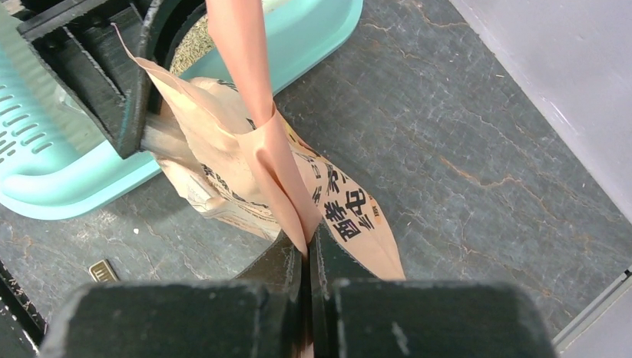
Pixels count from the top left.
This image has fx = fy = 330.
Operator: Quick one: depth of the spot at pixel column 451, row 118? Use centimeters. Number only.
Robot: 47.8
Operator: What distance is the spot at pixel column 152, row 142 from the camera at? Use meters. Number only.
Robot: 0.226
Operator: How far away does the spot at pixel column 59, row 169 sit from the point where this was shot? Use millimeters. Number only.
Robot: 327
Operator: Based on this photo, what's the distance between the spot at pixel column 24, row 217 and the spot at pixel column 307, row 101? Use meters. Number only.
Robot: 0.396
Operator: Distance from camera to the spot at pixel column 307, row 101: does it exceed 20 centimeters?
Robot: Yes.
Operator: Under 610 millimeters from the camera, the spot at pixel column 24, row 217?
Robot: Yes.
